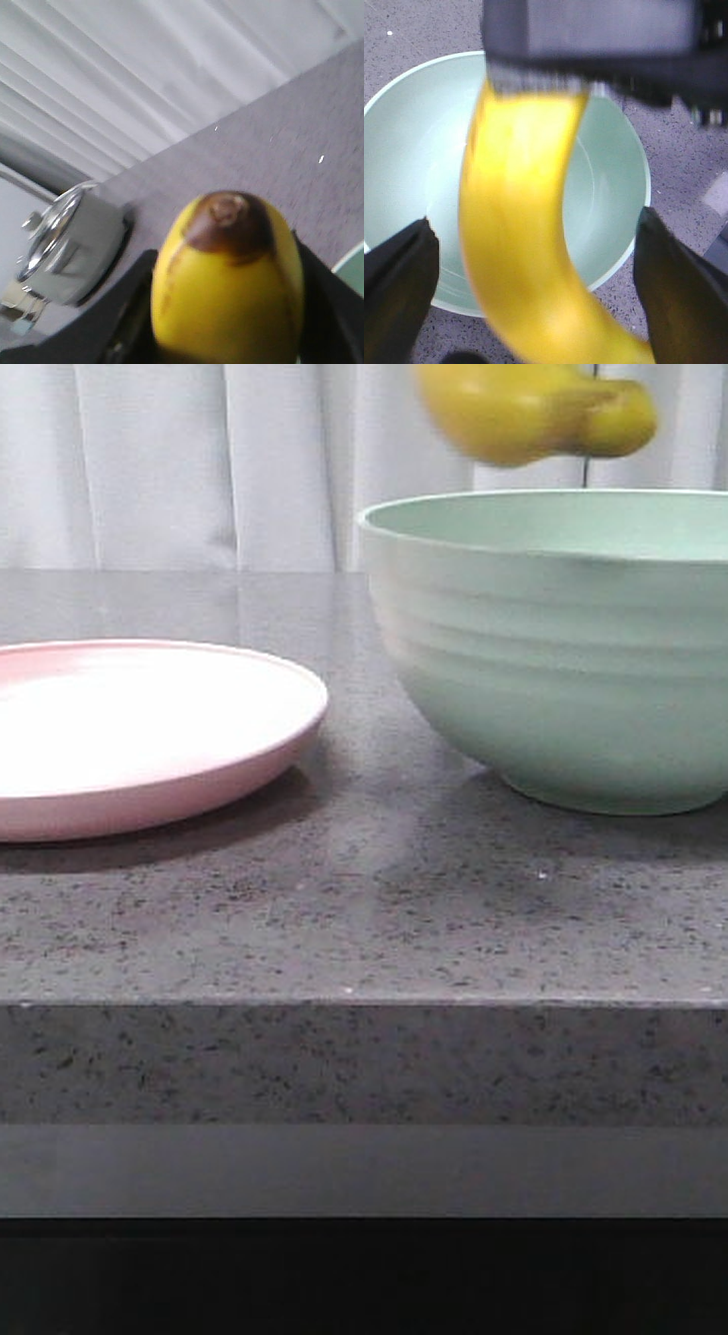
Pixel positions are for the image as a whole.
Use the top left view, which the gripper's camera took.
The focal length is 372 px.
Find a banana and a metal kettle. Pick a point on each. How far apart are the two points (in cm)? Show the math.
Banana: at (228, 281), depth ≈ 7.2 cm
Metal kettle: at (62, 251), depth ≈ 76.4 cm
Offset across the image ≈ 34.7 cm
Depth offset = 76.4 - 7.2 = 69.2 cm
Distance = sqrt(offset across the image^2 + depth offset^2) = sqrt(34.7^2 + 69.2^2) = 77.4 cm
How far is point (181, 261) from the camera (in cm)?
7.7
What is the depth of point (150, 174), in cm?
103.8
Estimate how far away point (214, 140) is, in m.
0.817
